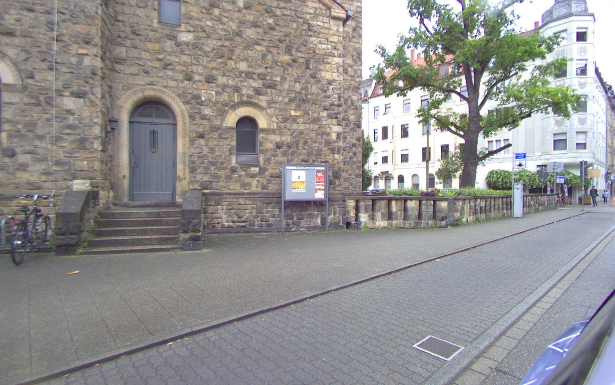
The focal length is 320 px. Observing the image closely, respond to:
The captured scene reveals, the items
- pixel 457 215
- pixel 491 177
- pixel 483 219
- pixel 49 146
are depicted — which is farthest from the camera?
pixel 491 177

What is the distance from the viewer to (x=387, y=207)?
10.7m

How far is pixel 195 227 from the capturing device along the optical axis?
266 inches

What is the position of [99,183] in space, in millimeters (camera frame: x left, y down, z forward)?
(4720, -118, 7356)

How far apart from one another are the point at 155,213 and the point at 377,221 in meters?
6.74

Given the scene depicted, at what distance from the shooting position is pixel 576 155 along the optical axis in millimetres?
32036

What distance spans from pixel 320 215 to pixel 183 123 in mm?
4786

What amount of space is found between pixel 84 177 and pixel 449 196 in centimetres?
1197

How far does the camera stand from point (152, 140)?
889cm

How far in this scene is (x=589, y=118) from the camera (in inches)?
1260

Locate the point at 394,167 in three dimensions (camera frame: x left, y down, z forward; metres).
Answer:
(-13.82, -3.14, 48.33)

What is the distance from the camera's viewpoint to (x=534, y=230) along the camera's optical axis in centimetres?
1128

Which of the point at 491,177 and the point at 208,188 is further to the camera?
the point at 491,177

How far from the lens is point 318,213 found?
993 cm

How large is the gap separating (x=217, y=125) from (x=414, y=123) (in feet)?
137

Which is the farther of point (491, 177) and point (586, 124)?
point (491, 177)

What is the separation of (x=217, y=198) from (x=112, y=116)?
336cm

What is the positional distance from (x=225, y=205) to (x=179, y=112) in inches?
110

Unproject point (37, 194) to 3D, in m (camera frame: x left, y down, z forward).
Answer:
(5.23, 0.12, 6.25)

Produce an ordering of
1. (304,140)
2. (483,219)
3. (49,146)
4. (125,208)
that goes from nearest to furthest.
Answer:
(49,146) < (125,208) < (304,140) < (483,219)

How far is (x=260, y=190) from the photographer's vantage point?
9491 millimetres

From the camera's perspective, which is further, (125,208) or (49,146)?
(125,208)

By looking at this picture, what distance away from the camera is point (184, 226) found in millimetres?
6693
